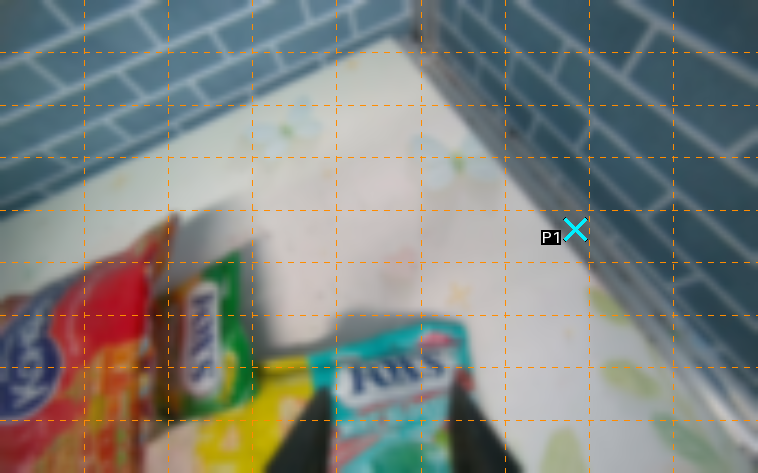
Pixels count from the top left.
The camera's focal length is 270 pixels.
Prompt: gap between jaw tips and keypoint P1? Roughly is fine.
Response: 29 cm.

